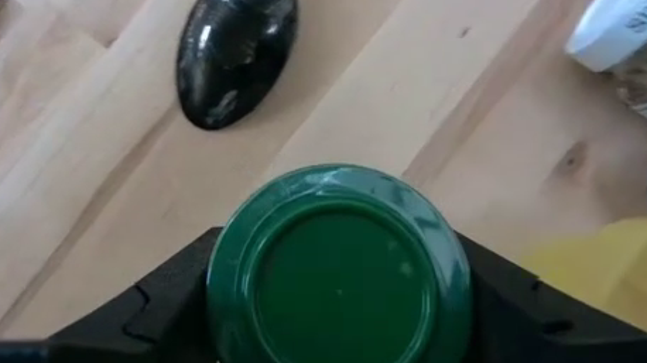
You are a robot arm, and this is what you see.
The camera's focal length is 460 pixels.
Find the depth of the black spoon near (232, 44).
~172 mm
Compared with pixel (505, 276), is pixel (256, 78) farther from the camera?
Yes
depth check: pixel (57, 57) vs the green-lidded spice jar near (336, 286), which is farther
Pixel (57, 57)
